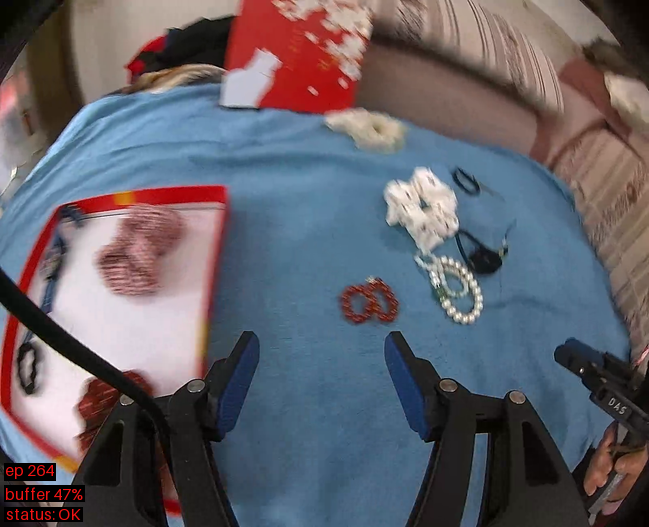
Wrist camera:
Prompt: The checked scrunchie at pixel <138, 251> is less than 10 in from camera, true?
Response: Yes.

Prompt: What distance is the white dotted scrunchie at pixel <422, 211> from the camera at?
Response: 8.8 in.

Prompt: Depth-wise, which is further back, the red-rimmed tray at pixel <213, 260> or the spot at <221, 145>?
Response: The spot at <221, 145>.

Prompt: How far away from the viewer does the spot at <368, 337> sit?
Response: 7.4 in.

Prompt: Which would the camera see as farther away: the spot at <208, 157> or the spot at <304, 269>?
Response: The spot at <208, 157>.

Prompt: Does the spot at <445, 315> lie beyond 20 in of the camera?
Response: No.

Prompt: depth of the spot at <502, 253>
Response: 10.5 in.

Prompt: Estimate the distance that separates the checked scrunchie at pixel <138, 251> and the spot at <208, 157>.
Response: 6.5 in.

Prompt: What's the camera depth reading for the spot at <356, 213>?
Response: 9.9 in.

